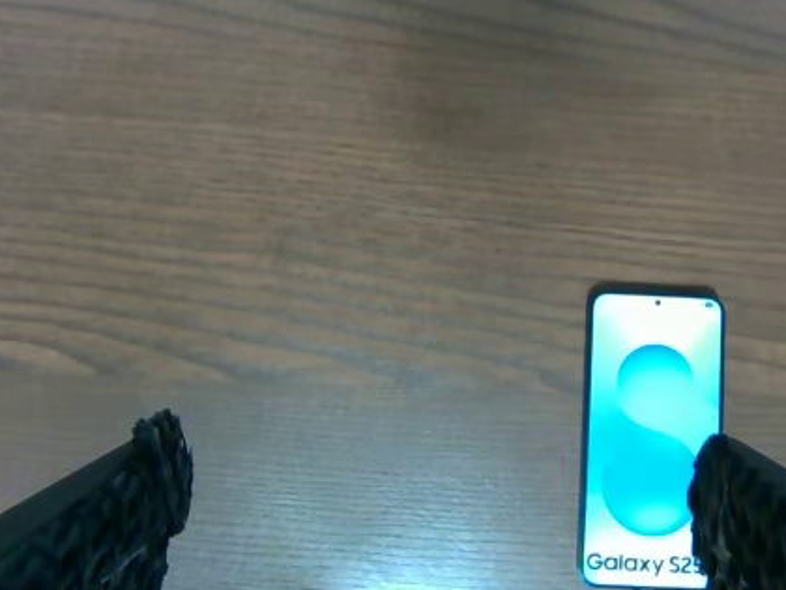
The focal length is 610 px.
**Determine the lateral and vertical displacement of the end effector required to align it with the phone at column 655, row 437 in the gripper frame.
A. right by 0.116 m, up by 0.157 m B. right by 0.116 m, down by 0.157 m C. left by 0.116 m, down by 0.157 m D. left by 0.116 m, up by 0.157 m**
B

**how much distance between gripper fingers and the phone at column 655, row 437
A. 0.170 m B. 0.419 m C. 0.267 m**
C

